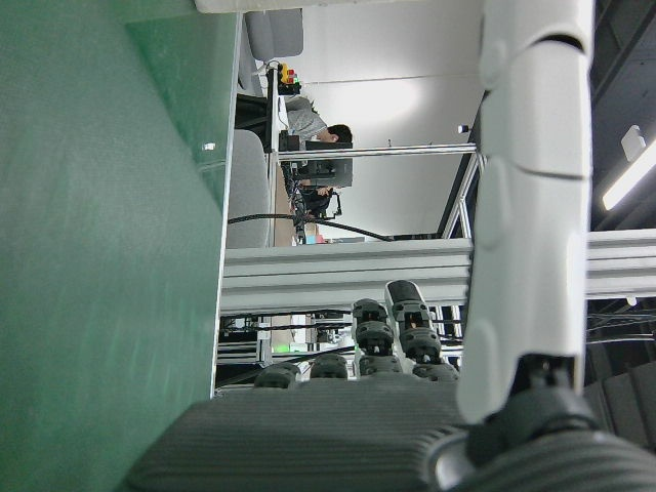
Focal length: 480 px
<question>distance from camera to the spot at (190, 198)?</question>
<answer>0.277 meters</answer>
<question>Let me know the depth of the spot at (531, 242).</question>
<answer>0.065 meters</answer>
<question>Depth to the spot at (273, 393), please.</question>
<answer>0.091 meters</answer>
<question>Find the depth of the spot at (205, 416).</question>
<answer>0.085 meters</answer>
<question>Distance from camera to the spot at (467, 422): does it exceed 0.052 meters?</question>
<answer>yes</answer>
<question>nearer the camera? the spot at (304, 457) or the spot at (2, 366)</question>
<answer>the spot at (304, 457)</answer>
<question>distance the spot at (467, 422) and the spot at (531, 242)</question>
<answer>0.029 meters</answer>
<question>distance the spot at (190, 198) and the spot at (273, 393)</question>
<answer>0.207 meters</answer>
